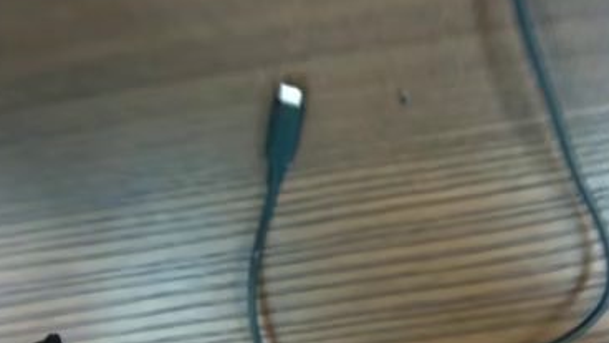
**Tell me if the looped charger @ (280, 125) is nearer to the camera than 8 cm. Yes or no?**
no

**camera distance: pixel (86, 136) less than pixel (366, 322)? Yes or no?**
yes

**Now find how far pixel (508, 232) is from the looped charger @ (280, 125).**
roughly 10.7 cm

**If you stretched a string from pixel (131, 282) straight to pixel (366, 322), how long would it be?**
roughly 10.7 cm

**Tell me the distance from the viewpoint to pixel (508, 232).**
roughly 22.3 cm

